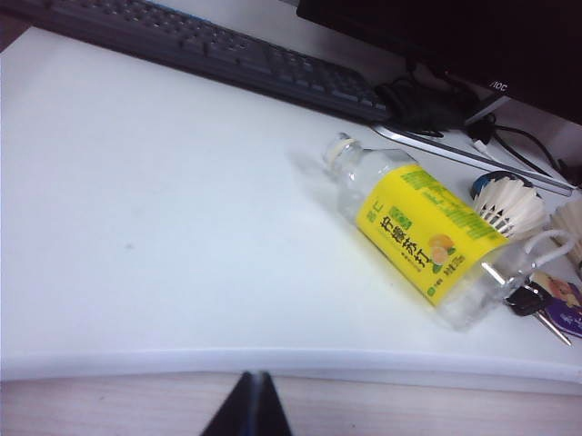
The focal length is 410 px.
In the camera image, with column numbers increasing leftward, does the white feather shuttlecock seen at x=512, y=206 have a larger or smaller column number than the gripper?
smaller
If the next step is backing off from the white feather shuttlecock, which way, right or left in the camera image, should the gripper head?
left
